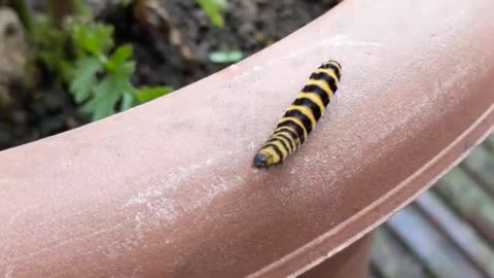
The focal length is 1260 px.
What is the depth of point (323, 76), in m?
0.26
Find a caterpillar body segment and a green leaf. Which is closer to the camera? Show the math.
Caterpillar body segment: at (301, 115), depth ≈ 25.4 cm
Green leaf: at (108, 96), depth ≈ 32.1 cm
Comparison: 25.4 < 32.1
Closer to the camera: caterpillar body segment
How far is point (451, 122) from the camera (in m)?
0.27
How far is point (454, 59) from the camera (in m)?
0.28
